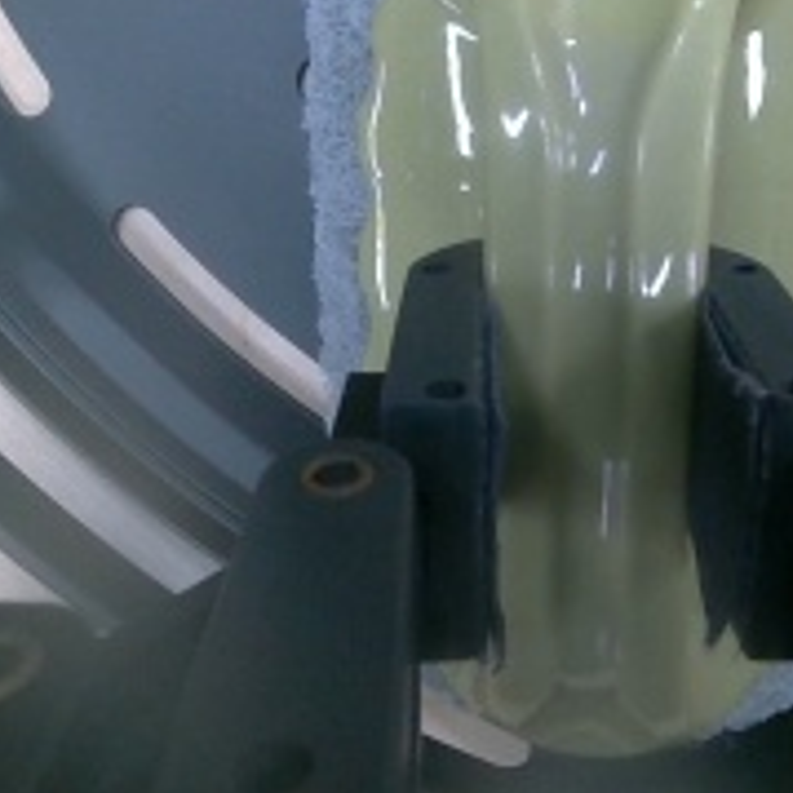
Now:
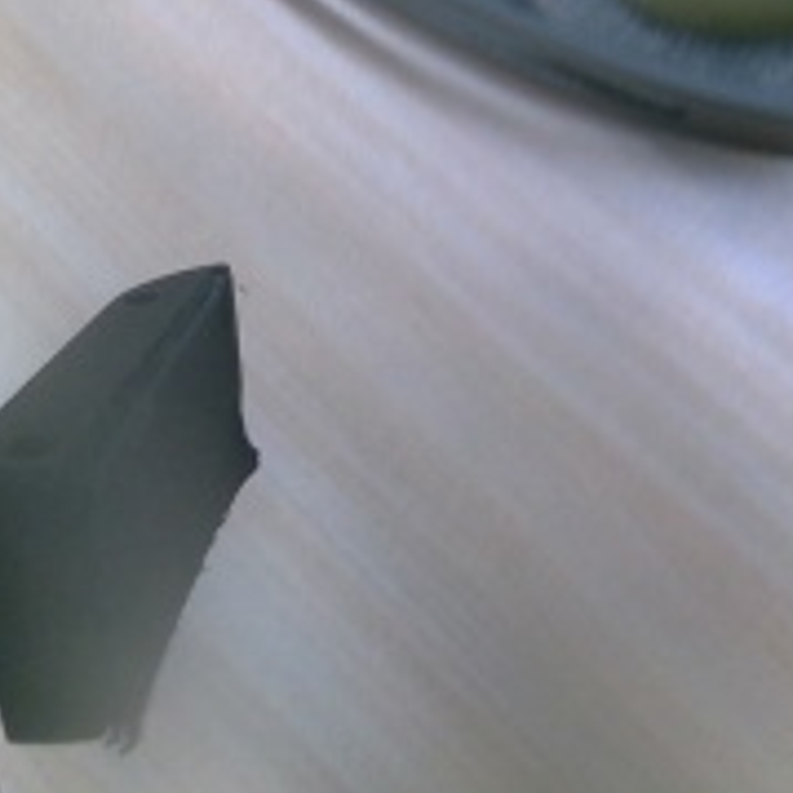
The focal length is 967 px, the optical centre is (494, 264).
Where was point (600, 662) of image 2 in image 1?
out of view
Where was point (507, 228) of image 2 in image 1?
hidden
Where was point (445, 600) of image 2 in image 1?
out of view
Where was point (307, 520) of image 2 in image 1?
out of view
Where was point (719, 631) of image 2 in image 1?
out of view
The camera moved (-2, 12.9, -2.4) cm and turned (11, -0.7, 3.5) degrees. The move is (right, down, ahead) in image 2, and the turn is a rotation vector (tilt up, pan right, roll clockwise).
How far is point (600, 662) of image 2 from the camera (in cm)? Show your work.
In image 1: out of view, so can't triangulate
Depth by eye ≈ 17.9 cm
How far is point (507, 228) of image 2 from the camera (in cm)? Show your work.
In image 1: hidden, so can't triangulate
Depth by eye ≈ 18.1 cm
